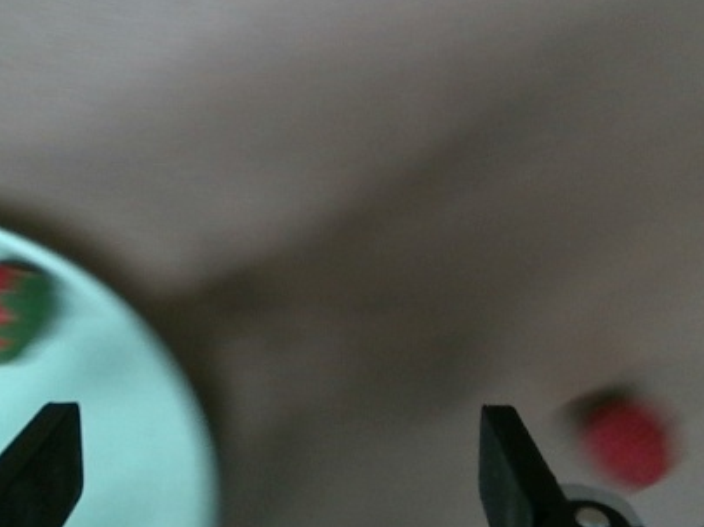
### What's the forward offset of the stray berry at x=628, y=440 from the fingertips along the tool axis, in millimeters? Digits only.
75

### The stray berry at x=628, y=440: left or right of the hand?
right

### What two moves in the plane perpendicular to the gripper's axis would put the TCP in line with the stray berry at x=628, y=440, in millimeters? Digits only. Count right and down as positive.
120, 45

